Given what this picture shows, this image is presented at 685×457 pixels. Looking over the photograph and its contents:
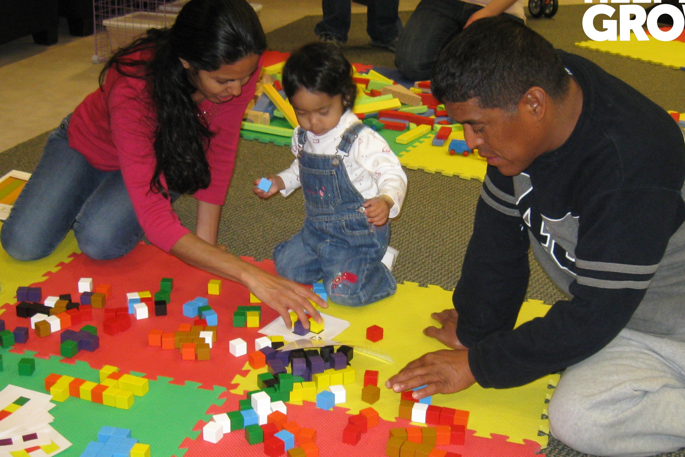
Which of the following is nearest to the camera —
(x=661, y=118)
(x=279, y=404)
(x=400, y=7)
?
(x=661, y=118)

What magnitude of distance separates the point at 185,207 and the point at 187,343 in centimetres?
102

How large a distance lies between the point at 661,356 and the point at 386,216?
79 centimetres

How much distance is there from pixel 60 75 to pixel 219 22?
2.87m

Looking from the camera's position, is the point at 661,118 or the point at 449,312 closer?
the point at 661,118

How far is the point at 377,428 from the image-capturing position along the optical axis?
1.67m

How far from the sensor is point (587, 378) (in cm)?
162

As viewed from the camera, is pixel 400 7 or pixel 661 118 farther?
pixel 400 7

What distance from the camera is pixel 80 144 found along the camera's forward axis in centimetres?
242

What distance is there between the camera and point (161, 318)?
2.09m

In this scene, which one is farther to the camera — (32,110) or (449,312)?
(32,110)

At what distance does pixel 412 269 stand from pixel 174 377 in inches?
35.9

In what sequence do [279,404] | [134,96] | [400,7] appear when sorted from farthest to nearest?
[400,7] → [134,96] → [279,404]

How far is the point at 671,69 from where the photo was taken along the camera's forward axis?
5.02m

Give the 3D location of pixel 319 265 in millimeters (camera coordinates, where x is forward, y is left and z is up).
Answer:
(2338, 78, -122)

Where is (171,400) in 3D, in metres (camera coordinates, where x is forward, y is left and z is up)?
(1.74, 0.42, -0.42)

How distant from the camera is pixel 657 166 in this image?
4.45 feet

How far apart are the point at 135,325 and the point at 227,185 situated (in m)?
0.58

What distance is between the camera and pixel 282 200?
9.44ft

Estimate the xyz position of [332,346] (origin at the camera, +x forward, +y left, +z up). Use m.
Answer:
(1.89, 0.03, -0.32)

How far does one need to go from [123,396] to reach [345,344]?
59cm

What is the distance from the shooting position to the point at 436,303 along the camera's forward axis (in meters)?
2.20

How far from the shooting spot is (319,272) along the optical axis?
2353mm
